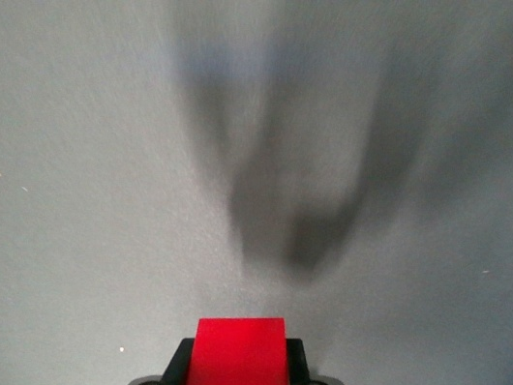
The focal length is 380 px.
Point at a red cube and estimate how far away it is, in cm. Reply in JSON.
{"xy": [237, 375], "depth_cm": 13.1}
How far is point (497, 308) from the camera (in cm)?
18.4
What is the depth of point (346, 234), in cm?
16.8
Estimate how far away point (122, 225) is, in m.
0.178
